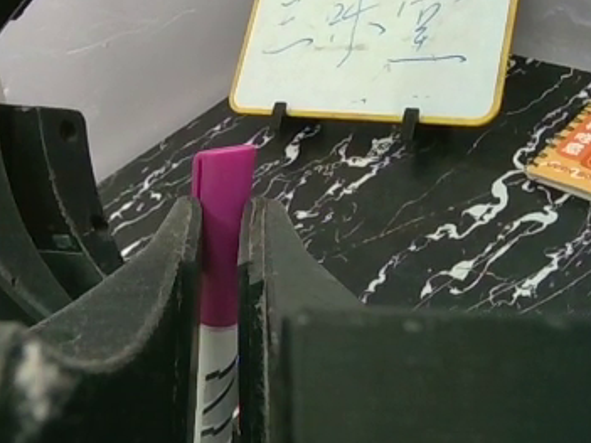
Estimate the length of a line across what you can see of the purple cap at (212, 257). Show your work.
Real size ≈ 4.0 cm
Endpoints: (205, 323), (225, 149)
Size in pixels = √((225 - 205)² + (323 - 149)²) = 175 px
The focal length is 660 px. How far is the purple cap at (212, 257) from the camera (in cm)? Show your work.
Depth = focal length × real size / size in pixels = 660 × 4.0 / 175 = 15.1 cm
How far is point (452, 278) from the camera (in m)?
0.471
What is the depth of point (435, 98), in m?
0.592
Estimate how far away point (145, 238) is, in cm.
64.2
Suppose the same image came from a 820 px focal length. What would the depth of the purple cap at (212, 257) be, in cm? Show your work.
Depth = focal length × real size / size in pixels = 820 × 4.0 / 175 = 18.7 cm
